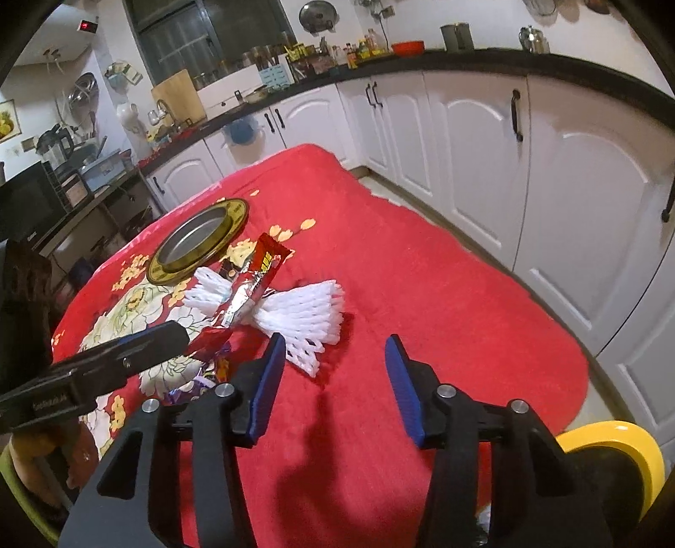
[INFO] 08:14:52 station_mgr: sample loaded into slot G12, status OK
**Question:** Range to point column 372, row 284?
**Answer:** About 19.8 cm.

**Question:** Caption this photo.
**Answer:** Gripper over a kitchen table

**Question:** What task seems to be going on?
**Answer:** A gripper appears to be tidying up items on a table, perhaps clearing away wrappers and packaging.

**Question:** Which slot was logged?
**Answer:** The sample was loaded into slot G12.

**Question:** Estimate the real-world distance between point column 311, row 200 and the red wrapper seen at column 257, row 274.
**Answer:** Around 16.5 cm, point to point.

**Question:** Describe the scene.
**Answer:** A black gripper with blue-tinted fingertips reaches over a table with a red floral cloth, where a shiny wrapper, white foam netting and a round metal tray lie. White cabinets with a dark countertop line the kitchen behind it, and a yellow-rimmed bin stands at the lower right. A hand holding another black tool is visible at the left.

